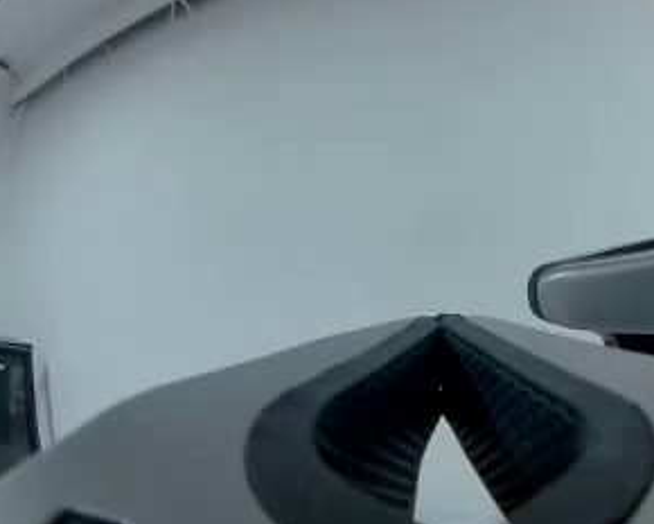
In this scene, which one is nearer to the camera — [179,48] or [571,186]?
[571,186]

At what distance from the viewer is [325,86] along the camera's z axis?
100.9 cm

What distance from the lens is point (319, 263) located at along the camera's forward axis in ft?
3.167

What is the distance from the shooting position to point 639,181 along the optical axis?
0.581m

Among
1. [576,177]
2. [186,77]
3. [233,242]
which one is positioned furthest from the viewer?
[186,77]

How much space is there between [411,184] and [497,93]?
34.9cm

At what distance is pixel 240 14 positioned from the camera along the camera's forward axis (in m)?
1.255

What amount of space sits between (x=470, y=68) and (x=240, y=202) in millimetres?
826

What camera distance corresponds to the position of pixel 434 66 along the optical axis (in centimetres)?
84.0

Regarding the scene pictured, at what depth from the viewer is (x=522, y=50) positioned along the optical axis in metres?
0.716

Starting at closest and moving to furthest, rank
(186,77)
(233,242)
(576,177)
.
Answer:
(576,177), (233,242), (186,77)

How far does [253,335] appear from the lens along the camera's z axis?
1047mm

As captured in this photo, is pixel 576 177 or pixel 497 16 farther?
pixel 497 16

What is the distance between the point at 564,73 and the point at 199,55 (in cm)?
145.9

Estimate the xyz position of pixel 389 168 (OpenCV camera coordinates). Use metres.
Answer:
(0.161, -0.247, 0.889)

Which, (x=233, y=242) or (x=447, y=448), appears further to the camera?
(x=233, y=242)

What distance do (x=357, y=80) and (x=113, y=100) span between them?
140.6 cm

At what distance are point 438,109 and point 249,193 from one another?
0.644m

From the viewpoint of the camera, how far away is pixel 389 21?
92.1 centimetres

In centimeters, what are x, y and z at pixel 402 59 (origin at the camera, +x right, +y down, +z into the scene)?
(20.7, -60.3, 88.8)

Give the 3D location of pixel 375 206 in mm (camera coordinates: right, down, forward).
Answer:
(125, -142, 899)

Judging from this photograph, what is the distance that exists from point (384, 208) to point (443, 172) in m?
0.182

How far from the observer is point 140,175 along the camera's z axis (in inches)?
54.72
